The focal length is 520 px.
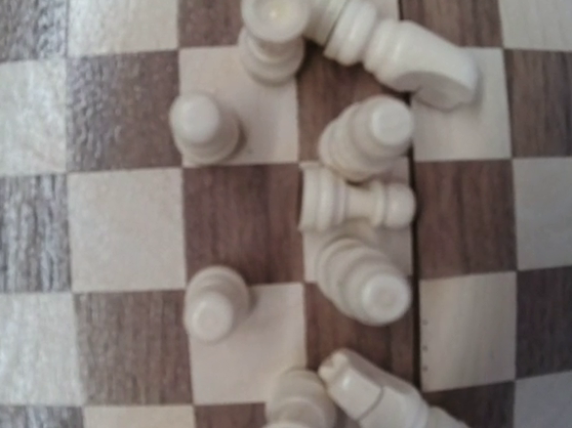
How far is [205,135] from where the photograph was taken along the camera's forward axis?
10.3 cm

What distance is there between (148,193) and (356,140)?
0.190ft

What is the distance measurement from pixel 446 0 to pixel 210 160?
0.254 ft

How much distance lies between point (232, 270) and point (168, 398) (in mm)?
38

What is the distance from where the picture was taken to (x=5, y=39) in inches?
4.92

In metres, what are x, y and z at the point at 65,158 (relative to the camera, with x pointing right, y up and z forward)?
(-0.056, 0.014, 0.127)

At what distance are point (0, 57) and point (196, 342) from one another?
0.301 ft

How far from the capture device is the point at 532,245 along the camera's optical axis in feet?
0.45

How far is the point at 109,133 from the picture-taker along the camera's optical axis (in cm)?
12.8

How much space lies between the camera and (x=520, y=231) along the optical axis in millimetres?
136

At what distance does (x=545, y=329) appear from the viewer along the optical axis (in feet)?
0.45

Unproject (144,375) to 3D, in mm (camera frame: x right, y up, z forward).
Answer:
(-36, -42, 129)

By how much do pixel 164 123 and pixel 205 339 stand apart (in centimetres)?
5.6

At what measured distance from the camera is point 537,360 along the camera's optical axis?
0.14 meters

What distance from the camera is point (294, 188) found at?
0.13 meters

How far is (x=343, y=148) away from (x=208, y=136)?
0.03m

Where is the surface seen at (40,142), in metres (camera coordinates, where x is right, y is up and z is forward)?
(-0.063, 0.018, 0.126)

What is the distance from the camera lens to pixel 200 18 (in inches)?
5.07
